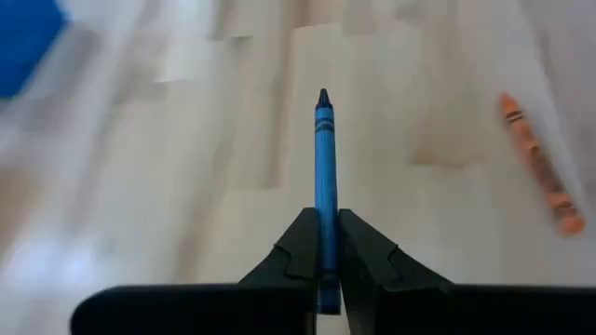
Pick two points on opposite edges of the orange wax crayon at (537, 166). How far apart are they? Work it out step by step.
Actual size ≈ 8.7 cm
Edge pixels: (501, 101), (576, 233)
Apparent size = sqrt((576 - 501)^2 + (233 - 101)^2) = 152 px
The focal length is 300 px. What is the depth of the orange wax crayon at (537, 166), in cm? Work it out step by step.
Depth = focal length * actual size / apparent size = 300 * 8.7 / 152 = 17.2 cm
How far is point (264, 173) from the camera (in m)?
0.21
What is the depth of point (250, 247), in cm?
19.1
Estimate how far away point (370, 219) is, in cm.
18.2
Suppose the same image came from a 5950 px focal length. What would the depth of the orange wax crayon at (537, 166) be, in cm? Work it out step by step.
Depth = focal length * actual size / apparent size = 5950 * 8.7 / 152 = 340.6 cm
